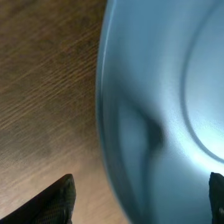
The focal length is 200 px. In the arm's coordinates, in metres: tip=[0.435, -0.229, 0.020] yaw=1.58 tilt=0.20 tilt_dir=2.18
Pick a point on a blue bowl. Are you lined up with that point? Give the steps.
Blue bowl: at (221, 93)
Where the gripper would land: (130, 159)
Gap right in the image ~ 0.051 m
Gap up in the image ~ 0.038 m
Image right, in the arm's axes = (cos(yaw), sin(yaw)) = (cos(1.58), sin(1.58)) = (-0.009, 1.000)
Image up, in the arm's axes = (-sin(yaw), cos(yaw)) = (-1.000, -0.009)
Move = gap right * image right + gap up * image up = 0.051 * (-0.009, 1.000) + 0.038 * (-1.000, -0.009) = (-0.038, 0.051) m
Target = tip + move = (0.435, -0.229) + (-0.038, 0.051) = (0.397, -0.178) m
Distance to move = sqrt((-0.038)**2 + 0.051**2) = 0.064 m
Lined up (within 0.02 m)? 0.064 >= 0.02, so no
